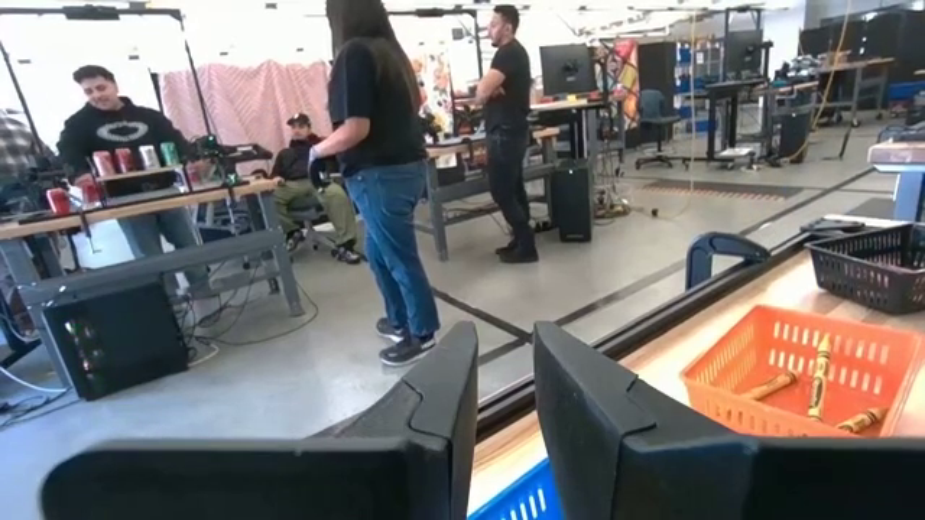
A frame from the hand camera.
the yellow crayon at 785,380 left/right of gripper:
right
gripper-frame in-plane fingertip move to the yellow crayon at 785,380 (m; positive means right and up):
0.252, -0.165
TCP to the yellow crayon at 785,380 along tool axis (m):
0.231
